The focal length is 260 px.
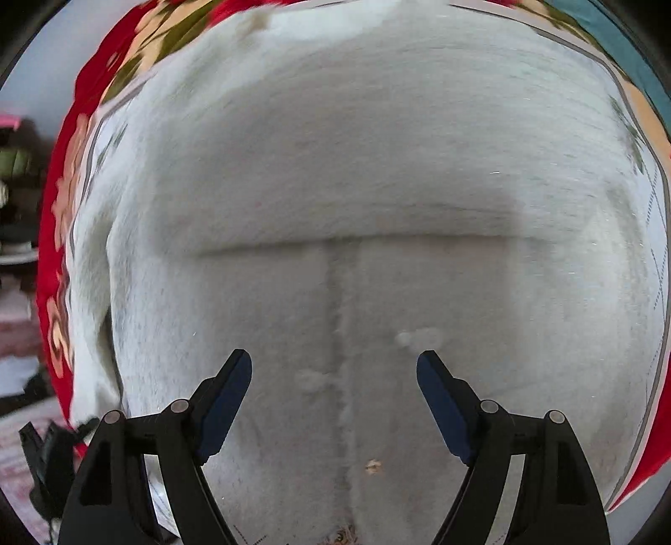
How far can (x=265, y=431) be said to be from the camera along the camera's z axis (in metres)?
0.110

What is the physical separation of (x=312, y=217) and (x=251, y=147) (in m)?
0.051

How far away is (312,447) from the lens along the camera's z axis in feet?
0.344

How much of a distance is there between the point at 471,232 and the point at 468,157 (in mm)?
33

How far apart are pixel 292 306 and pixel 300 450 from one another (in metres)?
0.071

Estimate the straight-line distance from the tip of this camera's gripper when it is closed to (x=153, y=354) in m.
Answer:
0.115

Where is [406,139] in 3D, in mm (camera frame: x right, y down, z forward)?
(30, -60, 92)

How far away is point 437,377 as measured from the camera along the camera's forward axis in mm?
81

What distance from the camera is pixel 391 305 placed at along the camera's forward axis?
97 millimetres

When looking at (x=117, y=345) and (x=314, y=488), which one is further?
(x=117, y=345)

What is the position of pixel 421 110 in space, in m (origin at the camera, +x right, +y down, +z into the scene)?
(0.039, -0.077, 0.090)

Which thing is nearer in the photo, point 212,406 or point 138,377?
point 212,406

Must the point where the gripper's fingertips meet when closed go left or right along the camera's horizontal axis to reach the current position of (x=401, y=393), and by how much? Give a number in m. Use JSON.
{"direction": "right", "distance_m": 0.027}

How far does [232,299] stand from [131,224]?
107 mm

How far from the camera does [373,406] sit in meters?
0.100

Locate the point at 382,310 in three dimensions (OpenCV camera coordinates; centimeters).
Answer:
(1.9, 1.0, 9.8)

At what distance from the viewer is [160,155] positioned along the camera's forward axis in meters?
0.127

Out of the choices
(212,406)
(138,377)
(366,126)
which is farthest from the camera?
(138,377)

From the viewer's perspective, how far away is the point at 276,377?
0.108m

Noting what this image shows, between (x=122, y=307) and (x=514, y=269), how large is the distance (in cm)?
23.0

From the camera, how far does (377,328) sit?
99 millimetres

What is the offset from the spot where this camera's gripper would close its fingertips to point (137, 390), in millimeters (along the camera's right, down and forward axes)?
(-147, 43, 9)

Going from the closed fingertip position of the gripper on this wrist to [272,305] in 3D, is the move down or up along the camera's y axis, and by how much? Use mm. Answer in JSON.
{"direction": "up", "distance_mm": 27}

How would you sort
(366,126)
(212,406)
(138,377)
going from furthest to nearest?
(138,377), (366,126), (212,406)

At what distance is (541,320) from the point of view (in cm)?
8.0

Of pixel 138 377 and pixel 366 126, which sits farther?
pixel 138 377

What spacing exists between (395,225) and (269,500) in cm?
16.8
